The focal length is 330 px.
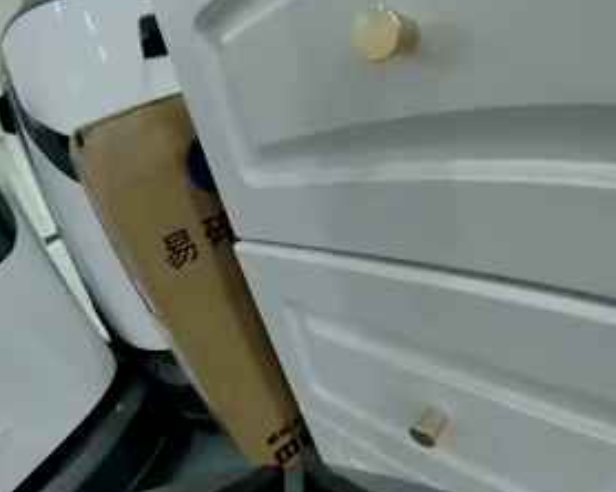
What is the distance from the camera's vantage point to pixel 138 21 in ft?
1.835

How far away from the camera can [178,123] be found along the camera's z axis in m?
0.352

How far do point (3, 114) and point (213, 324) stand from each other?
3.024 ft

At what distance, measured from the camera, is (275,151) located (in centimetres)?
22.0

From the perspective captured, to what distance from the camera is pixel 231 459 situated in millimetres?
677

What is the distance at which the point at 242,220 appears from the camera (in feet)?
0.930

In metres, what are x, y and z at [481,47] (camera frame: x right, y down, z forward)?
(0.065, -0.076, 0.113)

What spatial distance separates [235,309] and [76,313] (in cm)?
45.3

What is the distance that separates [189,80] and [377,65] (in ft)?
0.541

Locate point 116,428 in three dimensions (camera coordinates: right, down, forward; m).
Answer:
(-0.410, 0.382, 0.582)

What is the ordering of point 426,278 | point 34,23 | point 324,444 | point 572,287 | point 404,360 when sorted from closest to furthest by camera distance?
point 572,287 → point 426,278 → point 404,360 → point 324,444 → point 34,23

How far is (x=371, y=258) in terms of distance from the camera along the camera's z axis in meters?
0.204

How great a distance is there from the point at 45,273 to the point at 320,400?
0.614 metres

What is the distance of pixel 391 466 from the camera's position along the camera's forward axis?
0.976 ft

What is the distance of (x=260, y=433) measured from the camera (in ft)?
1.799

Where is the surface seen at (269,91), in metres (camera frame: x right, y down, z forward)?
(-0.022, -0.094, 0.198)

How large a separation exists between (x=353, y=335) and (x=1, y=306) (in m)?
0.614

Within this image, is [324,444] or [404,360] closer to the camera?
[404,360]

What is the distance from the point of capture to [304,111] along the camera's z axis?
7.33 inches

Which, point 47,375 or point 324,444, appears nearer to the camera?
point 324,444

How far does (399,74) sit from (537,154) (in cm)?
6.5

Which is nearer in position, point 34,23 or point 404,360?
point 404,360

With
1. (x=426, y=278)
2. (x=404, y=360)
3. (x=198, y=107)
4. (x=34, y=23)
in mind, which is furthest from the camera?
(x=34, y=23)
